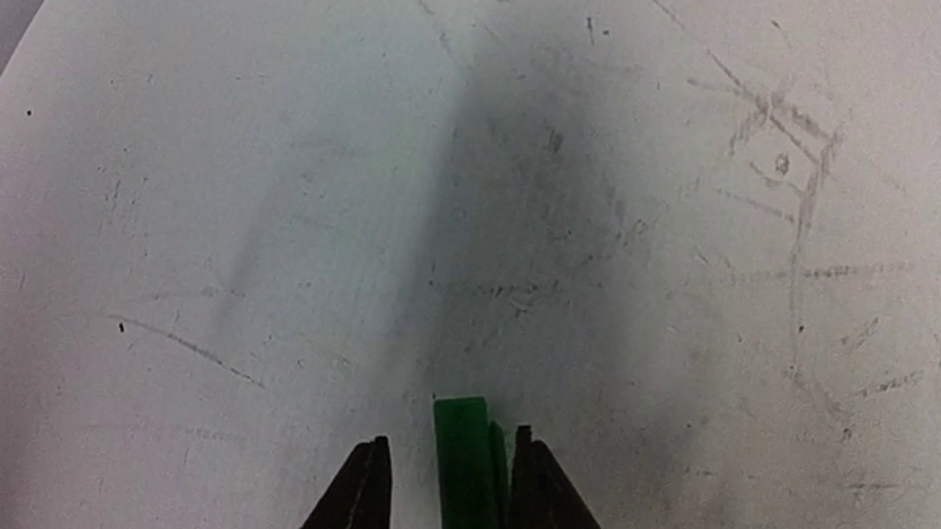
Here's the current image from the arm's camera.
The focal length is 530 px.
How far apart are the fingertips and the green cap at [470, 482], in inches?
about 0.2 in

